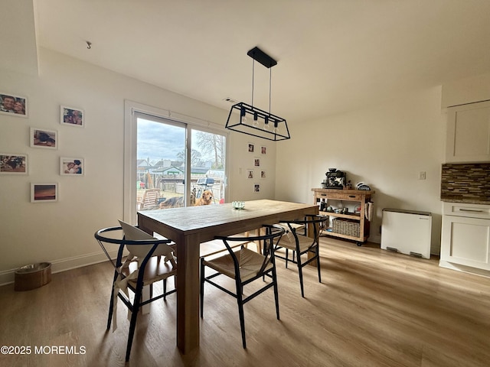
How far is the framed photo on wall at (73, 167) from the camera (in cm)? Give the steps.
Edge pixels: (59, 166), (84, 166)
Real span ≈ 28.5 cm
Apparent span = 84 - 59 = 25 px
Focal length ≈ 200 px
Distance = focal length · real span / apparent span = 200 · 28.5 / 25 = 228.0 cm
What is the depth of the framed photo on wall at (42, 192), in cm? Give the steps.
Edge pixels: (30, 192), (57, 192)
Real span ≈ 29.7 cm
Apparent span = 57 - 30 = 27 px
Distance = focal length · real span / apparent span = 200 · 29.7 / 27 = 220.0 cm
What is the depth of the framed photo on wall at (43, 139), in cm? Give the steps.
Edge pixels: (29, 137), (57, 139)
Real span ≈ 30.2 cm
Apparent span = √((57 - 29)² + (139 - 137)²) = 28 px
Distance = focal length · real span / apparent span = 200 · 30.2 / 28 = 215.7 cm
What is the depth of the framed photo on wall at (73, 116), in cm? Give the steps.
Edge pixels: (60, 116), (84, 116)
Real span ≈ 28.2 cm
Apparent span = 84 - 60 = 24 px
Distance = focal length · real span / apparent span = 200 · 28.2 / 24 = 235.0 cm
